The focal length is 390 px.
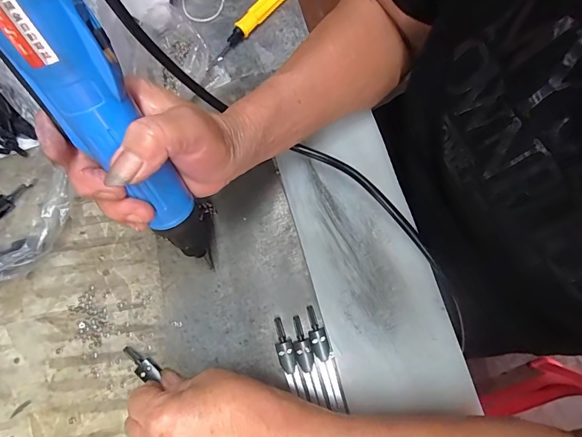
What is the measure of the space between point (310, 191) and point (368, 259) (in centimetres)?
7.4

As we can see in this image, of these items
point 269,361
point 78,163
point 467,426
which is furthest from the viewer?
point 269,361

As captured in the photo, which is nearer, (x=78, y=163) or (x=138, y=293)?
(x=78, y=163)

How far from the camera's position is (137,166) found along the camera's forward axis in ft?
0.638

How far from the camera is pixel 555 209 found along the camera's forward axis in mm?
217

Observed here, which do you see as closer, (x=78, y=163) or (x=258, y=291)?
(x=78, y=163)

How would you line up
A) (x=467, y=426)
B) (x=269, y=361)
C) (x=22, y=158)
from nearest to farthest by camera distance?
(x=467, y=426) → (x=269, y=361) → (x=22, y=158)

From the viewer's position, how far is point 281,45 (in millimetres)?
374

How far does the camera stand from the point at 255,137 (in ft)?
0.851

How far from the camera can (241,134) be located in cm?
25.2

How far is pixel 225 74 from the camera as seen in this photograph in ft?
1.217

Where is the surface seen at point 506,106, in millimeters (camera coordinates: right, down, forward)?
(122, -63, 224)

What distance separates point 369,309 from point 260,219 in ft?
0.380

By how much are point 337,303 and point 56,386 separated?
23.1cm

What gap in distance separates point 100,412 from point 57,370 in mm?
49

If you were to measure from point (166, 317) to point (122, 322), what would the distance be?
0.037m

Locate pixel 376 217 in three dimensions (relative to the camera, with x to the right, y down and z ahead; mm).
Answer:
(70, 0, 323)

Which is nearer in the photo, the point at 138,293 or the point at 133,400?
the point at 133,400

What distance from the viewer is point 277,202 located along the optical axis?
1.115 ft

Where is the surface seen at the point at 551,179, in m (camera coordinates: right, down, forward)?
(0.143, -0.021, 0.218)

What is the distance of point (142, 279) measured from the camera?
0.329 metres

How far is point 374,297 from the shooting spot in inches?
12.20

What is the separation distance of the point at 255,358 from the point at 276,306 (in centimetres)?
4.3
